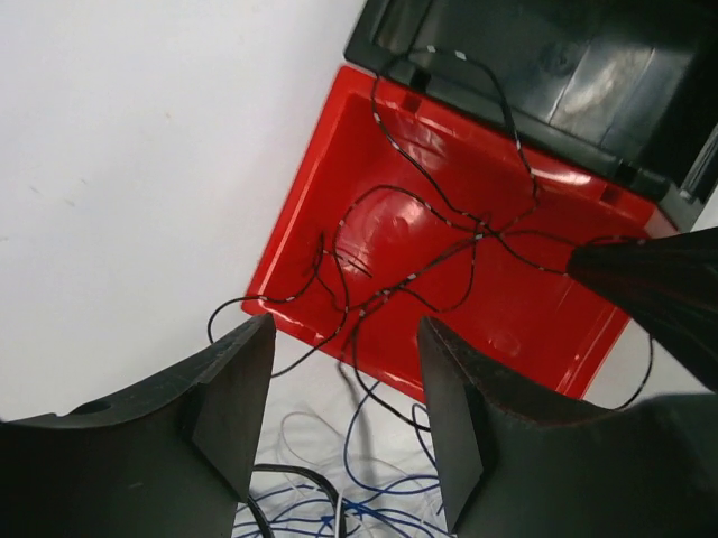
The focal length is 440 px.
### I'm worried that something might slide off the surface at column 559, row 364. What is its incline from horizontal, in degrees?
69°

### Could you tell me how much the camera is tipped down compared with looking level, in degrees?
77°

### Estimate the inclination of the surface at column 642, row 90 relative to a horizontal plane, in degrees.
1°

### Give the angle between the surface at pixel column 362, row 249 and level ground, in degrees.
1°

